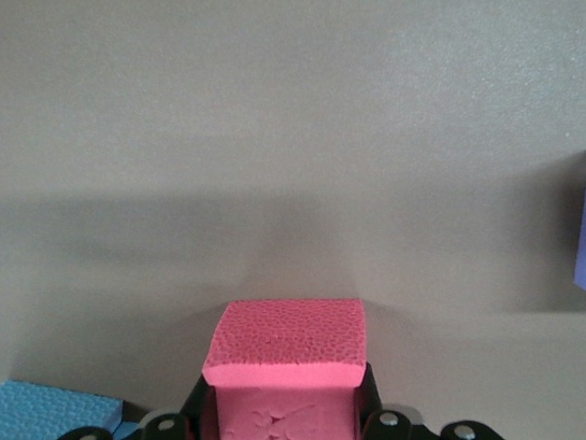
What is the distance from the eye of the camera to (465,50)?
0.164 m

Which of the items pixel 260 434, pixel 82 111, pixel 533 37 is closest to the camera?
pixel 260 434

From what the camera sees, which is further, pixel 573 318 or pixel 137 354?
pixel 137 354

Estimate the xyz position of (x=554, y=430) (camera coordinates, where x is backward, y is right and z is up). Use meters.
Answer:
(-0.189, 0.126, -0.102)

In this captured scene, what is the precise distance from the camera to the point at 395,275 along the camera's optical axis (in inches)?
7.22

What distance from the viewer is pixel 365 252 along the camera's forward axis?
0.600 ft

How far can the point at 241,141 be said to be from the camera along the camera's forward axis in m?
0.178

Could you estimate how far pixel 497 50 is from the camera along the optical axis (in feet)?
0.533

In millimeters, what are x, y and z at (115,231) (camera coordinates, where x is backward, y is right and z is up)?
(-192, -80, -5)

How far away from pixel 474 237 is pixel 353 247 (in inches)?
2.08

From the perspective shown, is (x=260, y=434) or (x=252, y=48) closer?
(x=260, y=434)

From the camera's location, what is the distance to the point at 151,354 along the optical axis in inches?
7.96

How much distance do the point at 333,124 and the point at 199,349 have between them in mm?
121

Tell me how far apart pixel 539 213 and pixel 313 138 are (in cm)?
10.1

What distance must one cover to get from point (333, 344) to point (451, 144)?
9.5 cm

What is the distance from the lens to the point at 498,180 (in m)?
0.171

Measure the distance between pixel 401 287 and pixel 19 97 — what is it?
0.186 meters

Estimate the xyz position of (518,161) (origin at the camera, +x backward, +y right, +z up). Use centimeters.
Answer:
(-16.9, 9.4, 2.4)

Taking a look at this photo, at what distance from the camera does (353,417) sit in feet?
0.445

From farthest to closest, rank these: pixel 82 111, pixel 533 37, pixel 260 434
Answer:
pixel 82 111, pixel 533 37, pixel 260 434

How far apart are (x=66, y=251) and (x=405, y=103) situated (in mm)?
165

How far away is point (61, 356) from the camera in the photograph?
0.207 m

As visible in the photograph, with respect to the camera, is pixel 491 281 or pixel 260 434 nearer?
pixel 260 434
